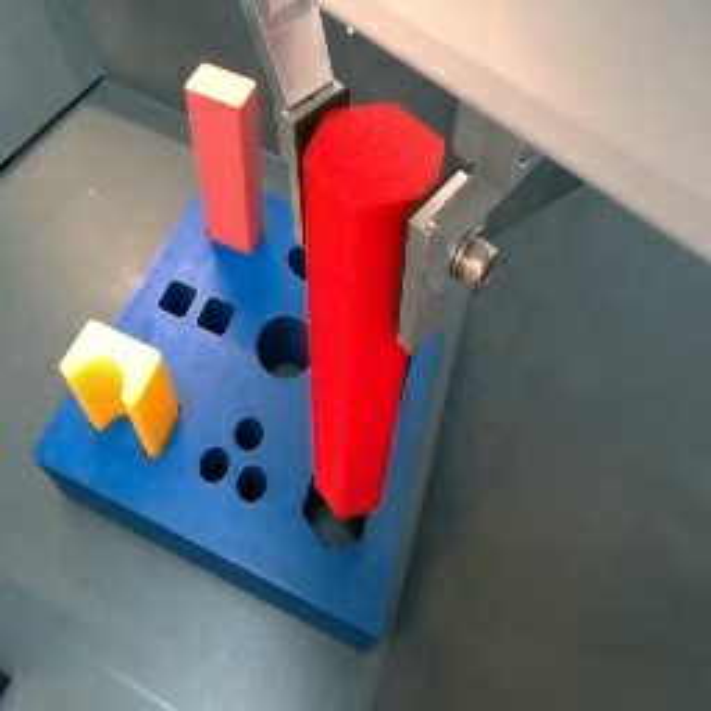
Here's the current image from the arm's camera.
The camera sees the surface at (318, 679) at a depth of 27.3 cm.
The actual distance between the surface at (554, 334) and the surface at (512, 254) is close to 10.5 cm.
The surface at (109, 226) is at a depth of 41.8 cm.
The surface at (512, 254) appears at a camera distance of 40.7 cm.
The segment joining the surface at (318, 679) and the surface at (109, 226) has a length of 35.8 cm.
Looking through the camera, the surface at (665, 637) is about 18.7 cm away.
